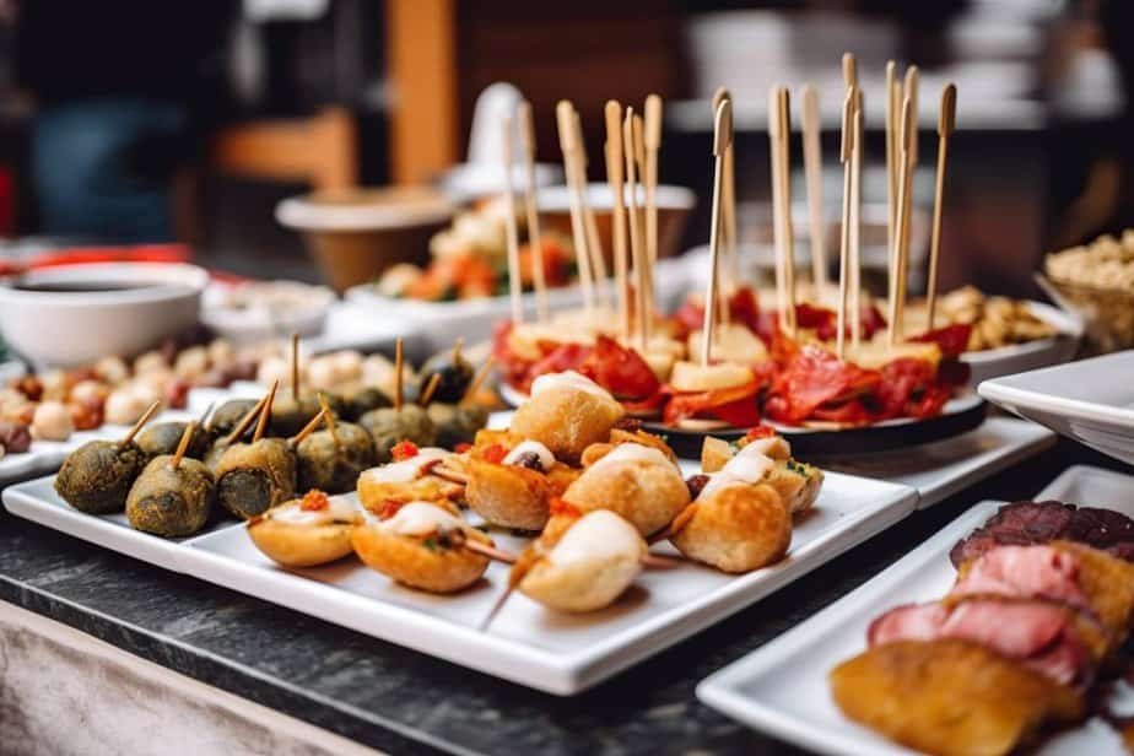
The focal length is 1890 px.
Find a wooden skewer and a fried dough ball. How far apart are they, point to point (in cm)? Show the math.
Wooden skewer: at (846, 222), depth: about 86.4 cm
Fried dough ball: at (422, 549), depth: about 69.0 cm
Difference across the image: about 22.4 cm
Depth difference = 86.4 - 69.0 = 17.4 cm
Distance = sqrt(difference across the image^2 + depth difference^2) = sqrt(22.4^2 + 17.4^2) = 28.4 cm
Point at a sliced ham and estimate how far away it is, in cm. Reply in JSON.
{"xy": [1024, 576], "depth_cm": 65.3}
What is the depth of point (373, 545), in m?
0.70
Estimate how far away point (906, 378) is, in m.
0.86
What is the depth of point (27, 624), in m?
0.78
